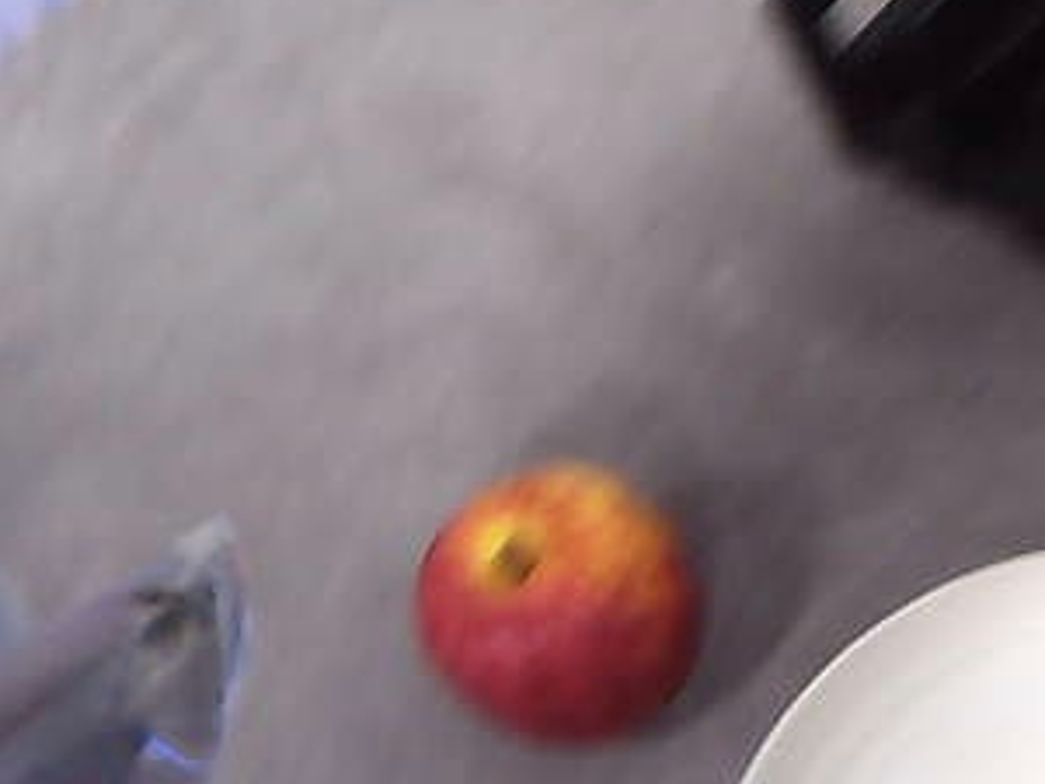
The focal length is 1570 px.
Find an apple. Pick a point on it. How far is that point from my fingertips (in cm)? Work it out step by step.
Where the fingertips would meet: at (740, 583), depth ≈ 13.4 cm
Apple: at (555, 580), depth ≈ 41.3 cm
Forward = object depth - fingertip depth = 41.3 - 13.4 = 27.9 cm
Right of the fingertips ≈ -4.9 cm
Down from the fingertips ≈ 5.3 cm
Straight-line distance = √(forward² + right² + down²) = √(27.9² + (-4.9)² + 5.3²) = 28.8 cm
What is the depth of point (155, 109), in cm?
71.8
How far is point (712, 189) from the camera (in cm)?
56.3
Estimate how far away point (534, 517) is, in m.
0.424
